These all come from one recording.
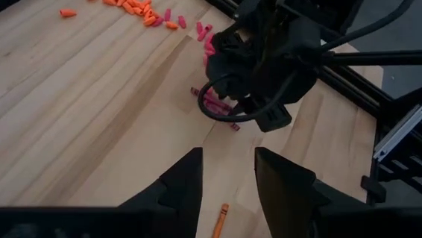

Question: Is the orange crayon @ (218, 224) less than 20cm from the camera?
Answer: No

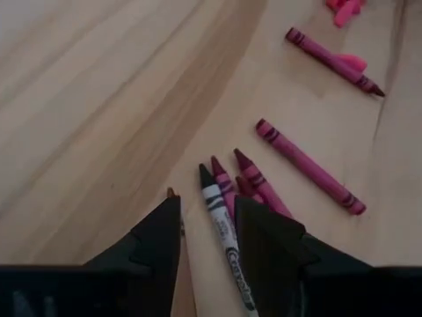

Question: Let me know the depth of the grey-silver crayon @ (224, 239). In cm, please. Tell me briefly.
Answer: I'd estimate 14.3cm.

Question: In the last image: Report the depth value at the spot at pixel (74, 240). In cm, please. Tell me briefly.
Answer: About 12.0cm.

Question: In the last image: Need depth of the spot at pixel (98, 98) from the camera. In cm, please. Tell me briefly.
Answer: Close to 15.2cm.

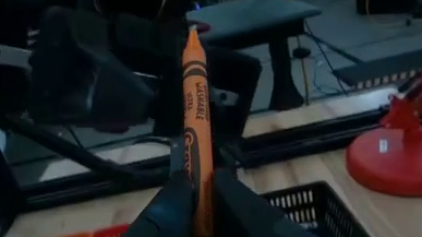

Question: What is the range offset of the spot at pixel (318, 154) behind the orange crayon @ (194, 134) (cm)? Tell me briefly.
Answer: By about 50.1cm.

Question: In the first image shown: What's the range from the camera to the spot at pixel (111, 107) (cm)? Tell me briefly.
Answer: Close to 37.6cm.

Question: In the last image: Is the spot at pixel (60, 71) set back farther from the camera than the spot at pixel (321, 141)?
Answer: No

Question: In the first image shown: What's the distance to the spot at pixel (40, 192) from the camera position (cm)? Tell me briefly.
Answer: Depth: 30.3cm.

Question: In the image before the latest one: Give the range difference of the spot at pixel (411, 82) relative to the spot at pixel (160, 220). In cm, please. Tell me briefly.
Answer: Around 19.0cm, I think.

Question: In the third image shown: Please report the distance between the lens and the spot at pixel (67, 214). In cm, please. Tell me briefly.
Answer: Approximately 57.8cm.

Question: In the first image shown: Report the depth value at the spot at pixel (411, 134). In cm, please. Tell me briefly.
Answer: The spot at pixel (411, 134) sits about 55.5cm away.

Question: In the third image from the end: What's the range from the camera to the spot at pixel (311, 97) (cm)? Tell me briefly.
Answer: Maybe 52.7cm.

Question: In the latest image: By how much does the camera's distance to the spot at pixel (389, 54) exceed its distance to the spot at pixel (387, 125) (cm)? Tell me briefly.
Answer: Around 276.7cm deeper.

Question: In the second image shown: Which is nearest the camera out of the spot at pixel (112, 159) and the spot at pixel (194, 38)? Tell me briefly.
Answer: It looks like the spot at pixel (112, 159) is nearer.

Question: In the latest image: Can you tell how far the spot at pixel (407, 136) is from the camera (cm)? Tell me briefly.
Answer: I'd say 53.5cm.

